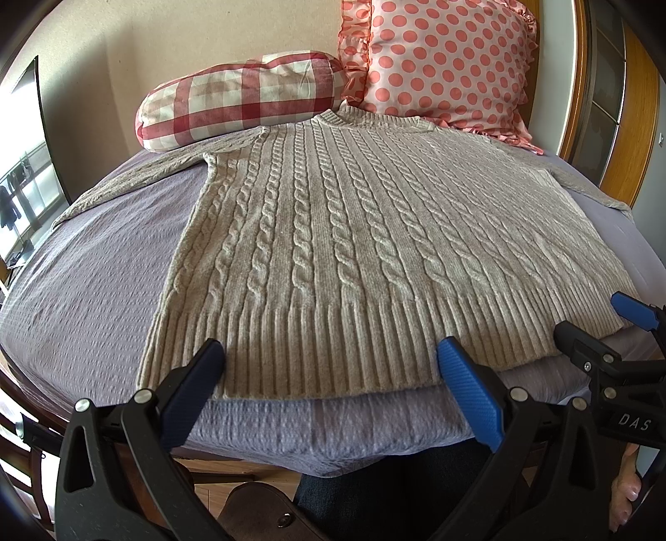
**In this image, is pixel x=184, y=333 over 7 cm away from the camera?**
yes

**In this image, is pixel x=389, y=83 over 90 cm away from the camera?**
no

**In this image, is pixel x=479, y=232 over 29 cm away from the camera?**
no

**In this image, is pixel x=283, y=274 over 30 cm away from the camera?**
no

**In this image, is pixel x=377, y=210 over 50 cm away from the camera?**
no

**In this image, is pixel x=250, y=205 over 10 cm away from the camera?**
yes

